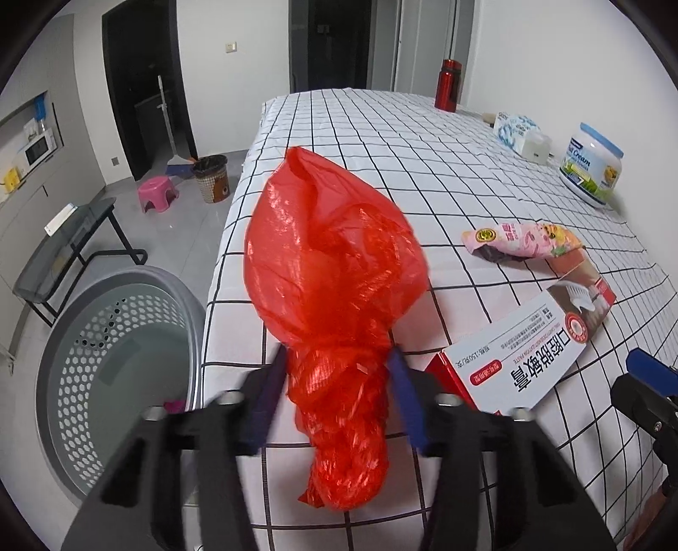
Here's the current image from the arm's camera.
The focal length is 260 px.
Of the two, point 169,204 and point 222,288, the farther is point 169,204.
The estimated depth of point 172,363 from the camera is 0.32 meters.
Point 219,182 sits 1.46 meters from the camera.
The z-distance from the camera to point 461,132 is 0.48 meters.
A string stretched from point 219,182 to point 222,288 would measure 1.61 meters.
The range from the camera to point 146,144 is 1.93 meters.
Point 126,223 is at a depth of 1.45 meters.
